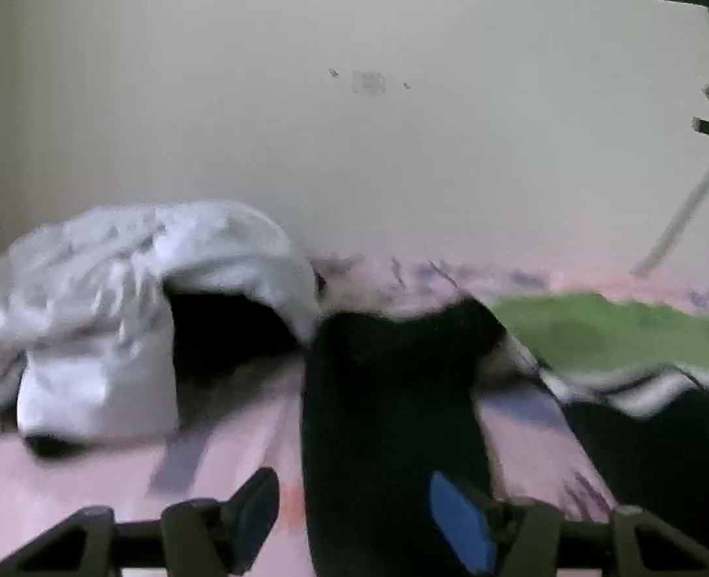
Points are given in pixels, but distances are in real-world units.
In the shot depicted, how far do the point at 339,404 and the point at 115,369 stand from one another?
0.415ft

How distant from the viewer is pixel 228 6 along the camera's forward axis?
0.470m

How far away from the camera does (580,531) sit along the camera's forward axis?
0.082m

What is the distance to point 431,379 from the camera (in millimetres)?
298

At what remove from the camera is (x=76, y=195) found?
535 mm

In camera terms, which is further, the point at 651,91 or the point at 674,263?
the point at 674,263

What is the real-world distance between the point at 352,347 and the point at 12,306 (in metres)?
0.217

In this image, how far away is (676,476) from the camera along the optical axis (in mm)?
212

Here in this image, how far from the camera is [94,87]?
49.0 centimetres

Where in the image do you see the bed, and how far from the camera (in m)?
(89, 466), 0.225 m

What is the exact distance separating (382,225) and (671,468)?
0.414 meters

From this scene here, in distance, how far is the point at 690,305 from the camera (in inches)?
21.91

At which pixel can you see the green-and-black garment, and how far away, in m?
(643,340), 0.404 m

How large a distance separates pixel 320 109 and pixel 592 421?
0.417m

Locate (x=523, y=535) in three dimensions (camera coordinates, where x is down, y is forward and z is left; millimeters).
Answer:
(45, 78, -32)

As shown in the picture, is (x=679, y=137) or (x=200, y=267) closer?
(x=200, y=267)

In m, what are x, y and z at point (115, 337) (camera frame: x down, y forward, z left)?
(0.024, 0.251, 0.134)

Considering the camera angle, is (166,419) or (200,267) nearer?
(166,419)

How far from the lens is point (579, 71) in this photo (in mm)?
499
